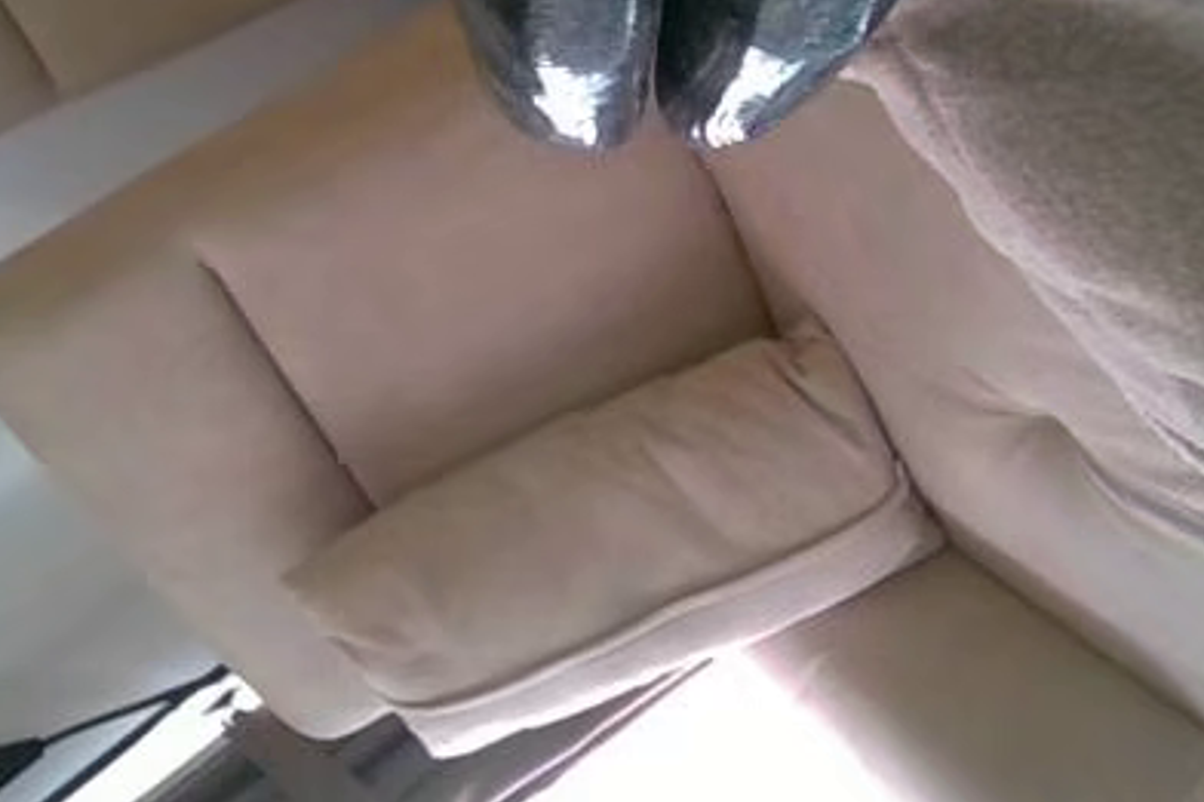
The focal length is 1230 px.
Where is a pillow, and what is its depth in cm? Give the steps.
Pixel: (674, 523)
Endpoints: (348, 653), (883, 436)
Apparent size = √((883 - 348)² + (653 - 436)²) = 577 px
Actual size ≈ 45.5 cm
Depth = focal length × actual size / apparent size = 1230 × 45.5 / 577 = 97.0 cm
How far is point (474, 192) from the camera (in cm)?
90.5
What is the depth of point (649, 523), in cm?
94.7
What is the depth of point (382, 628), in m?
0.97
